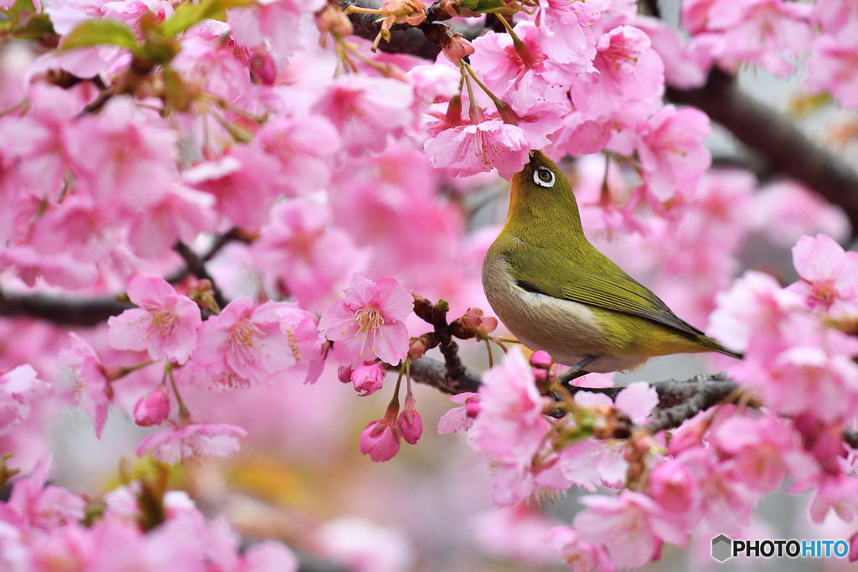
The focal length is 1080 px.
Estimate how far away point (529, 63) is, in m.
0.34
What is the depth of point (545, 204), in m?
0.41
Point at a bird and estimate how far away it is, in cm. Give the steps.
Pixel: (575, 287)
Endpoints: (508, 215), (647, 359)
Span in the image = √((647 - 508)² + (359 - 215)²) = 200 px
True span ≈ 7.2 cm
Distance = focal length × true span / span in the image = 1080 × 7.2 / 200 = 38.9 cm
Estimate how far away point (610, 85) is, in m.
0.38
